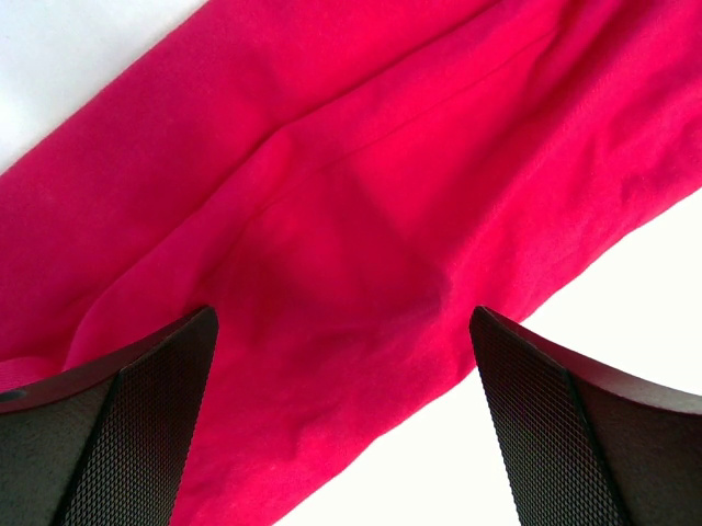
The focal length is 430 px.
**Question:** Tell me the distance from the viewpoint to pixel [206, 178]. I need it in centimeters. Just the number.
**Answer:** 14.7

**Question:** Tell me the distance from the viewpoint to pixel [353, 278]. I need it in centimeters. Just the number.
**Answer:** 16.5

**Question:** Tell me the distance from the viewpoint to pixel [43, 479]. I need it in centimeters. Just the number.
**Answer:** 6.6

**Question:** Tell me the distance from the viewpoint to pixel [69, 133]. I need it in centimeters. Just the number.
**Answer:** 13.8

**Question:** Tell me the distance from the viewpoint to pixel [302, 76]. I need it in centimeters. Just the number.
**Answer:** 14.6

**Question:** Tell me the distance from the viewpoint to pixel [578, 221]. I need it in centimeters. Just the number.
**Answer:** 17.2

